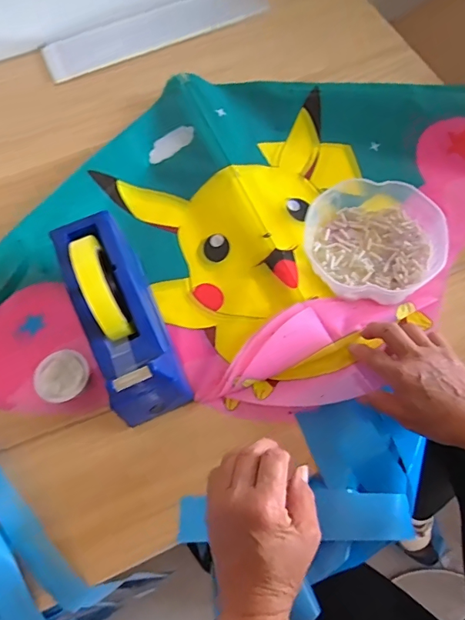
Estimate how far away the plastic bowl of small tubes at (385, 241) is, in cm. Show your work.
Opposite edges: (304, 241), (449, 241)
Actual span ≈ 16.7 cm
Span in the image = 449 − 304 = 145 px
Focal length ≈ 460 px
Distance = focal length × actual span / span in the image = 460 × 16.7 / 145 = 53.0 cm
